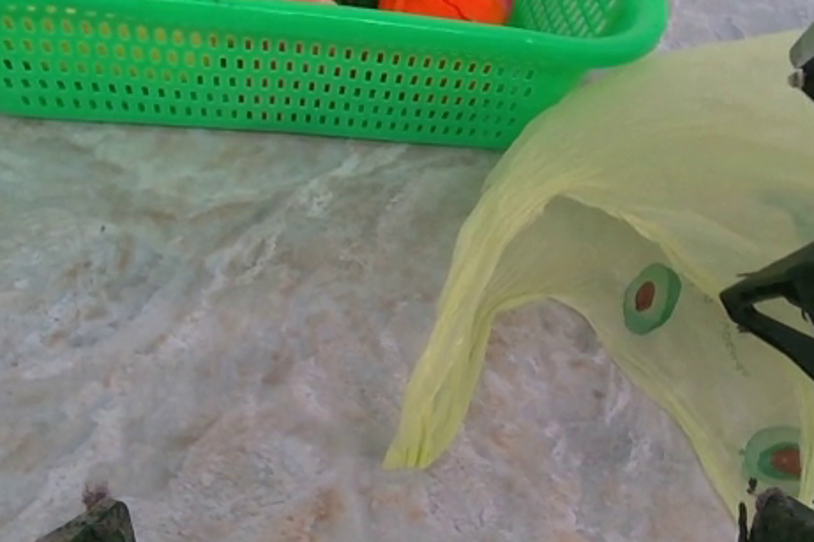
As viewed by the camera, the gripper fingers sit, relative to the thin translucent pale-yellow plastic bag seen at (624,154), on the left.
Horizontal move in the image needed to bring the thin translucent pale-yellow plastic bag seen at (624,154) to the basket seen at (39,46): left.
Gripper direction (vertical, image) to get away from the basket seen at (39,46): down.
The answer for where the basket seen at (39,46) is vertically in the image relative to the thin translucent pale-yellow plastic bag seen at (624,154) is up.
